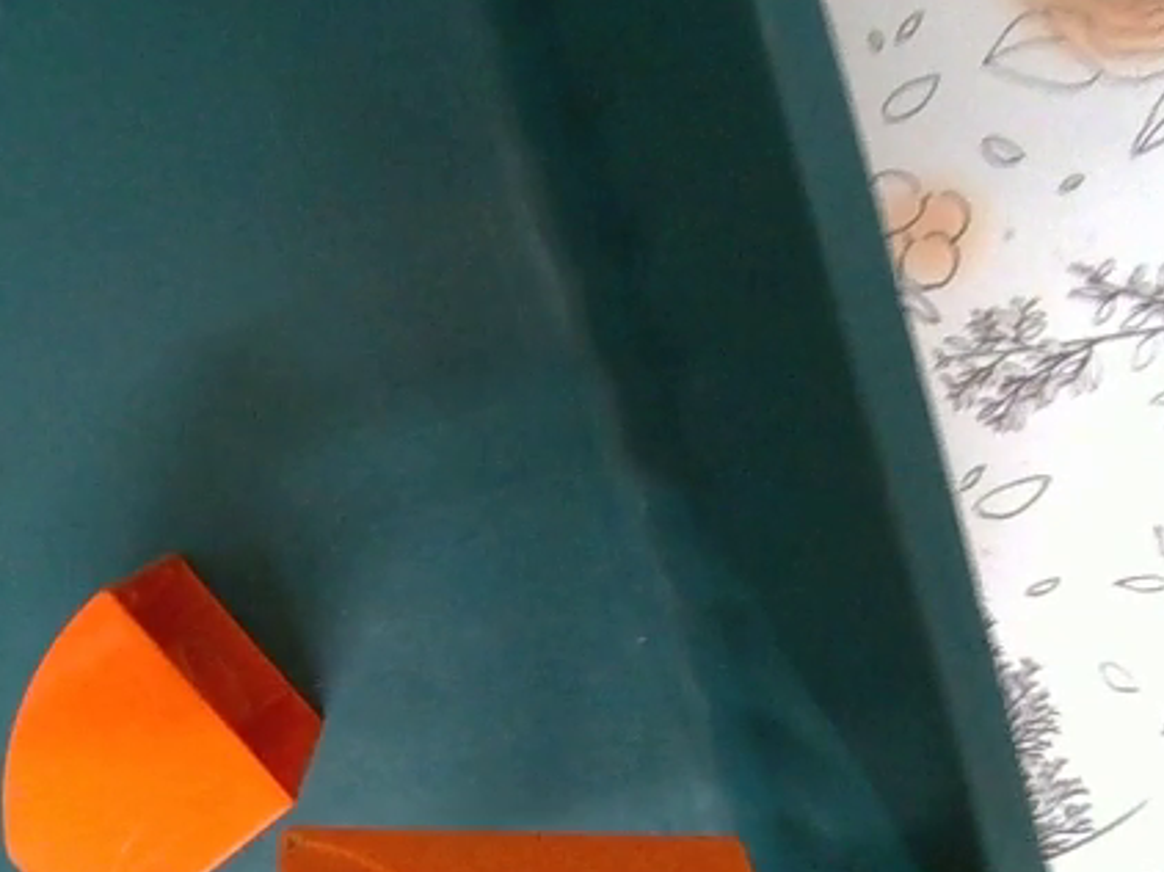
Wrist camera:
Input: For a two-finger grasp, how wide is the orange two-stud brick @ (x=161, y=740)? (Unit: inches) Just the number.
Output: 1.5
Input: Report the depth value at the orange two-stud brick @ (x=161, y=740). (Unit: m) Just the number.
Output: 0.118
